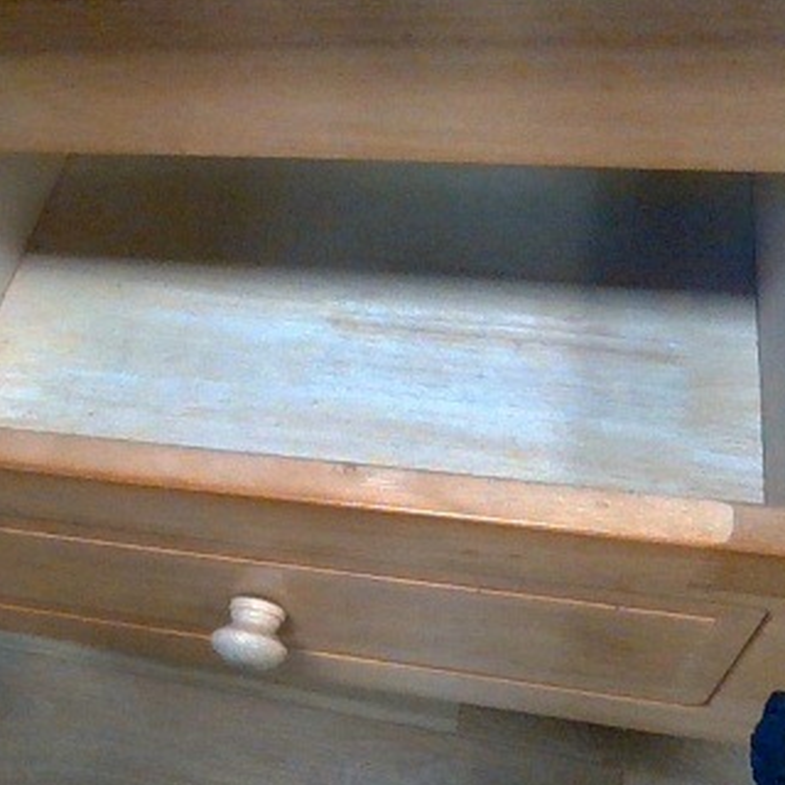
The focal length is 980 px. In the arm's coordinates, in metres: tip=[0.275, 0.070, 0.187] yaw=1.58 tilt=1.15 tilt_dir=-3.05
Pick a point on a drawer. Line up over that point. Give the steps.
Drawer: at (327, 388)
Where the gripper would land: below the image
Error right in the image ≈ -0.017 m
Error up in the image ≈ 0.227 m
Image right, in the arm's axes = (cos(yaw), sin(yaw)) = (cos(1.58), sin(1.58)) = (-0.009, 1.000)
Image up, in the arm's axes = (-sin(yaw), cos(yaw)) = (-1.000, -0.009)
Move = error right × image right + error up × image up = -0.017 × (-0.009, 1.000) + 0.227 × (-1.000, -0.009) = (-0.227, -0.019) m
Target = tip + move = (0.275, 0.070) + (-0.227, -0.019) = (0.048, 0.051) m
Length of the move = √((-0.227)² + (-0.019)²) = 0.228 m
Lined up to begin with (within 0.02 m)? 0.228 ≥ 0.02, so no
